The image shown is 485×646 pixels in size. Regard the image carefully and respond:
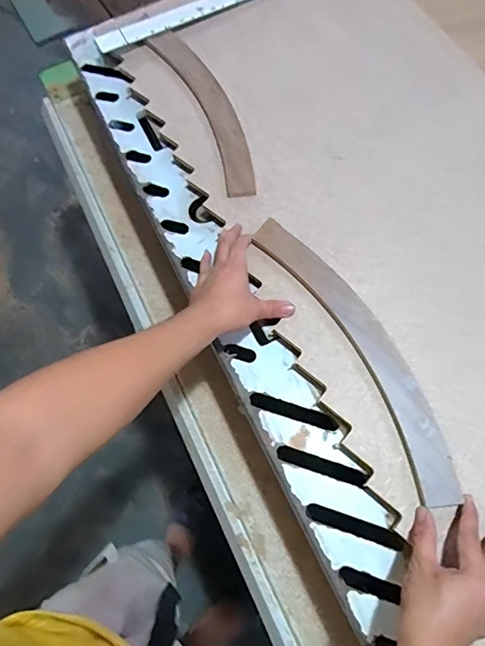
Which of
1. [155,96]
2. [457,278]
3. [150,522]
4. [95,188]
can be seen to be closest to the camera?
[457,278]

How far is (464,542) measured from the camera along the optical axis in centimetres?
48.7

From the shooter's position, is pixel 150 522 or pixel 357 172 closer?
pixel 357 172

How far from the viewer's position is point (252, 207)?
69.7 cm

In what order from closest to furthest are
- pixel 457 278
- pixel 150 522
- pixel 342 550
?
pixel 342 550
pixel 457 278
pixel 150 522

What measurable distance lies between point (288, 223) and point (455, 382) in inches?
12.78

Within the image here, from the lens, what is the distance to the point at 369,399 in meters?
0.584

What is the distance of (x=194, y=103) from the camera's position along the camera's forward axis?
0.757 m

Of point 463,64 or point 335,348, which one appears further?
point 463,64

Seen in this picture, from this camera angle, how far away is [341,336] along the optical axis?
617 mm

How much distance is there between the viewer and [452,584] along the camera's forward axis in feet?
1.497

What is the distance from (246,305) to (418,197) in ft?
1.082

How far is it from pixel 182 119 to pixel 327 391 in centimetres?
51.4

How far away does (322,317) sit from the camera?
0.628m

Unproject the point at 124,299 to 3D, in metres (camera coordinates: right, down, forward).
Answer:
(-0.222, -0.044, 0.838)

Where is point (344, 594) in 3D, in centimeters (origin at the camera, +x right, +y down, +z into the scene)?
(12.1, 32.3, 53.2)

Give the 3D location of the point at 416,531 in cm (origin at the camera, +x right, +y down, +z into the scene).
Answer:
(20.1, 24.1, 51.5)

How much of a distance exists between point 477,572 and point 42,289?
64.80 inches

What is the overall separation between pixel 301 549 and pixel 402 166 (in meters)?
0.607

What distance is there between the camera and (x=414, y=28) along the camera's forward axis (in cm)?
78.1

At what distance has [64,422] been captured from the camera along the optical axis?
373mm

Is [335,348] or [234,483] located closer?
[335,348]

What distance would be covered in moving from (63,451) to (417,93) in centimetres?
75.0
